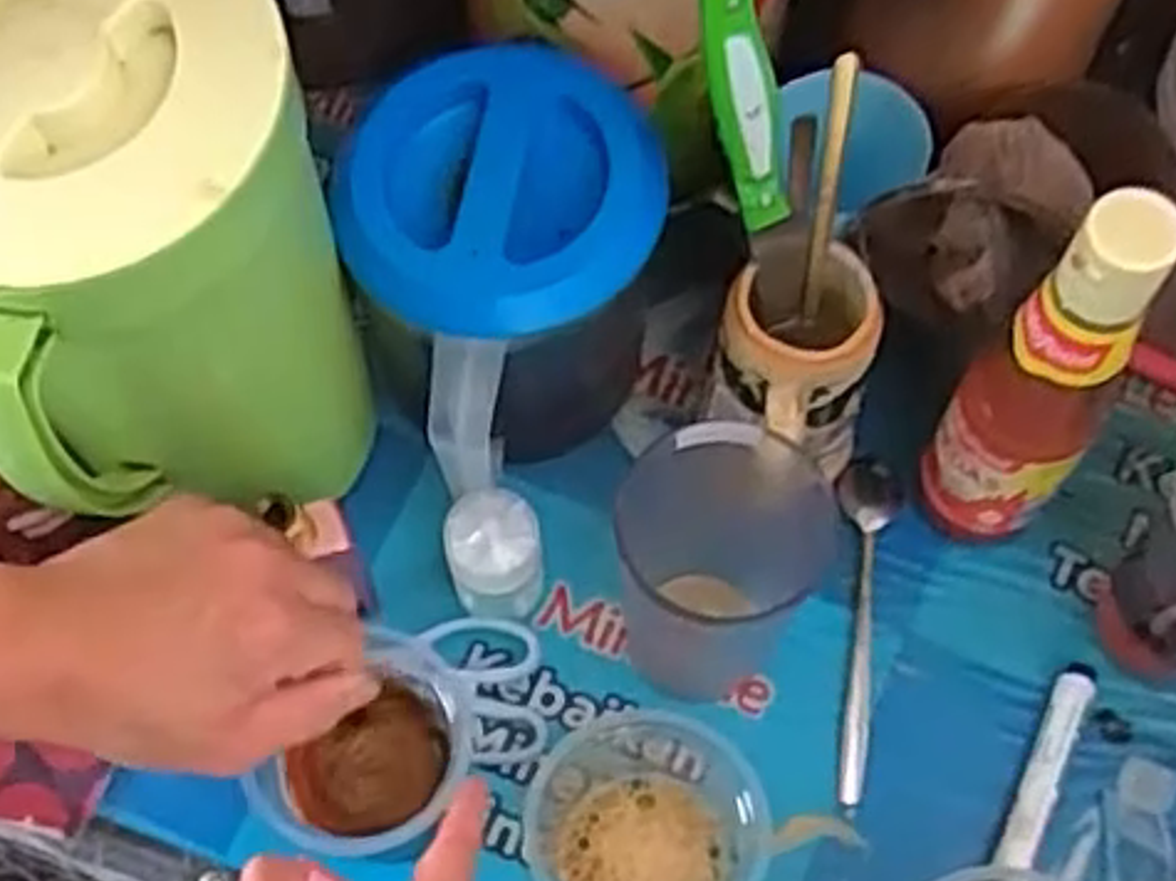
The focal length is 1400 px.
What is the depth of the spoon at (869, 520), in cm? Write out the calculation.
Edge pixels: (860, 458), (858, 808)
Physical size parallel to the image plane ≈ 16.4 cm
Apparent size = √((860 - 858)² + (808 - 458)²) = 350 px
Distance = focal length × physical size / apparent size = 1400 × 16.4 / 350 = 65.6 cm
